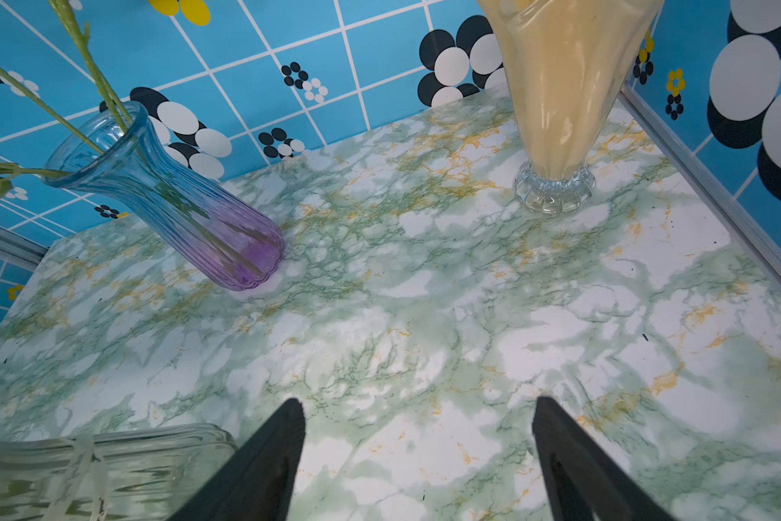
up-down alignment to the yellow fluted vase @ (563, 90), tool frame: up by 78 millimeters
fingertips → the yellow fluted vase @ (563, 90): 249 millimeters
